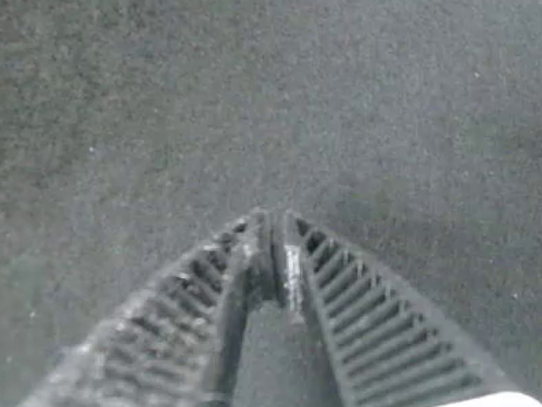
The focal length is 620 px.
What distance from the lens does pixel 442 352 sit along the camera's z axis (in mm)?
94

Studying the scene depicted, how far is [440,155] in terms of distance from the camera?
18.4 cm

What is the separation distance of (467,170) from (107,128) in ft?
0.346

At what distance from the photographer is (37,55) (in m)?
0.175

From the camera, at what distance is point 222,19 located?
0.605 feet

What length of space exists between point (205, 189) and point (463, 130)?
81 mm

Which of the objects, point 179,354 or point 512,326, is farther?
point 512,326

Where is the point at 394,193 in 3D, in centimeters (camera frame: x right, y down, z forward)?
(3.6, -0.3, 17.9)

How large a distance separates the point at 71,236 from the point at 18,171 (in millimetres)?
22

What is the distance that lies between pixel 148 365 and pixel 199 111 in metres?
0.096

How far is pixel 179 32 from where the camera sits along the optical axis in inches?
7.16

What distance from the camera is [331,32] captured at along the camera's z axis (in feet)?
0.619

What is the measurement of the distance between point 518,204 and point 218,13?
0.109 meters

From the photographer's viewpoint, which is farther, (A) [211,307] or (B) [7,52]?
(B) [7,52]

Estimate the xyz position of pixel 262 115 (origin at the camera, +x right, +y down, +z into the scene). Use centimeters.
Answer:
(-0.3, -2.5, 18.0)

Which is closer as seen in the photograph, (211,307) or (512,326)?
(211,307)

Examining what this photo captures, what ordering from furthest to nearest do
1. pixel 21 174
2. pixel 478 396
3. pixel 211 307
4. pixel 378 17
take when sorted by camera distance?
1. pixel 378 17
2. pixel 21 174
3. pixel 211 307
4. pixel 478 396

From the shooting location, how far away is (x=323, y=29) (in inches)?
7.41

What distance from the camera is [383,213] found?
178 mm

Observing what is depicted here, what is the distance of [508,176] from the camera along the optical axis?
186 mm

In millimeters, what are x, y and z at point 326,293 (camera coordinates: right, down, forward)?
(10, 16, 111)

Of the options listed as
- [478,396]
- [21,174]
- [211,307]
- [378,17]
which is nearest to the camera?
[478,396]

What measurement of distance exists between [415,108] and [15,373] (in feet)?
0.421
